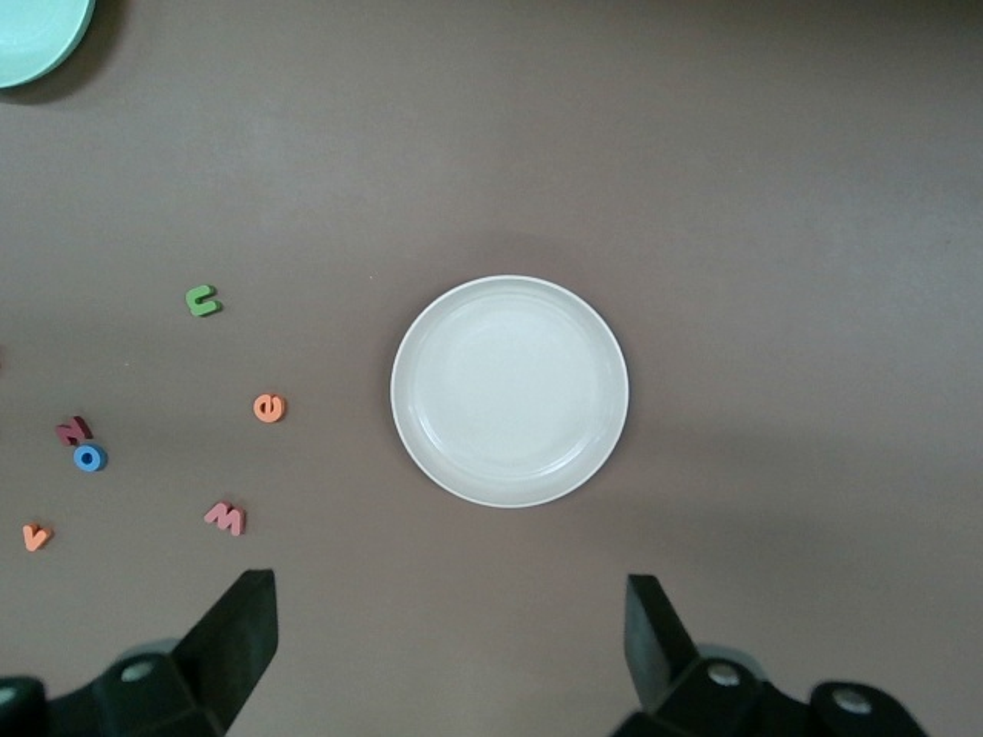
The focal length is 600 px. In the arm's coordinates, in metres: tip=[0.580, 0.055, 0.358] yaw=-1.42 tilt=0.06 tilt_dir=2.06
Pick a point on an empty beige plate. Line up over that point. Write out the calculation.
Empty beige plate: at (510, 389)
Going straight down, the gripper lands at: (502, 384)
Error right in the picture ≈ 0.007 m
Error up in the picture ≈ -0.005 m
Picture right, in the arm's axes = (cos(yaw), sin(yaw)) = (cos(-1.42), sin(-1.42)) = (0.150, -0.989)
Picture up, in the arm's axes = (-sin(yaw), cos(yaw)) = (0.989, 0.150)
Move = error right × picture right + error up × picture up = 0.007 × (0.150, -0.989) + (-0.005) × (0.989, 0.150) = (-0.004, -0.008) m
Goal = tip + move = (0.580, 0.055) + (-0.004, -0.008) = (0.576, 0.047) m
Distance to move = √((-0.004)² + (-0.008)²) = 0.009 m
Lined up already (within 0.02 m)? 0.009 < 0.02, so yes
